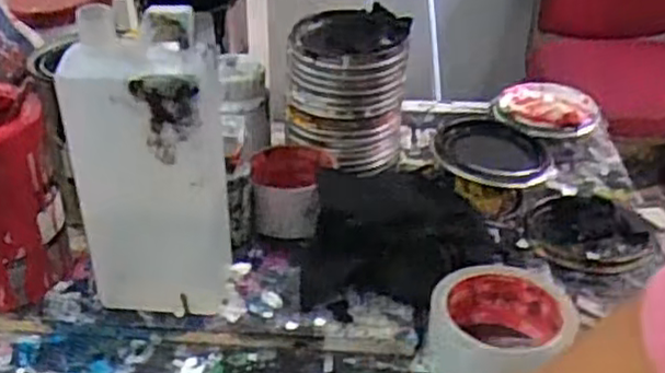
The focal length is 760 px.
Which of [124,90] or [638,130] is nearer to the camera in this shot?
[124,90]

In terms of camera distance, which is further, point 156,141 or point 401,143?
point 401,143

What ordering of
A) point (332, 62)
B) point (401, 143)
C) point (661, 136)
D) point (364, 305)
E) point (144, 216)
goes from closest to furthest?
point (144, 216) → point (364, 305) → point (332, 62) → point (401, 143) → point (661, 136)

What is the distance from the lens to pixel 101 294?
562 millimetres

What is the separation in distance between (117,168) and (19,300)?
0.500ft

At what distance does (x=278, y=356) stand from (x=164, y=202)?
13.9 centimetres

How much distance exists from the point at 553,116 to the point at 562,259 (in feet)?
0.72

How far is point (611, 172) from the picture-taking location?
0.76 metres

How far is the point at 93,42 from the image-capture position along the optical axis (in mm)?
466

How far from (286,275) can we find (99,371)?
163 mm

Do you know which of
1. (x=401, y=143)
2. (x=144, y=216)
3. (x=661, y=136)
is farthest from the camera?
(x=661, y=136)

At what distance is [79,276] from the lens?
2.002 ft

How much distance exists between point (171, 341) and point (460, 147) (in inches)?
12.61

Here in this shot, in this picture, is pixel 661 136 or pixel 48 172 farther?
pixel 661 136

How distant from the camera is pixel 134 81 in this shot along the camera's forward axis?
0.45 meters

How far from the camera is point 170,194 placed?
49.8cm

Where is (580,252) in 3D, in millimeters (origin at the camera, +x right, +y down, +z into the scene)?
(203, 55, 656)

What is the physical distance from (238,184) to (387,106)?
0.15 m

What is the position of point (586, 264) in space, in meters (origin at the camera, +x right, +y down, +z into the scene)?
(0.204, 0.064, 0.643)

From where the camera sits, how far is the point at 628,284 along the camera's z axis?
2.039ft

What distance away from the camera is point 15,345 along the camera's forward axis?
0.54 meters

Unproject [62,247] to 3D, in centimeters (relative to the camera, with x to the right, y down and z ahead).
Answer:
(-21.4, 4.9, 58.5)

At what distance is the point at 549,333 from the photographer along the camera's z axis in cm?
55.2
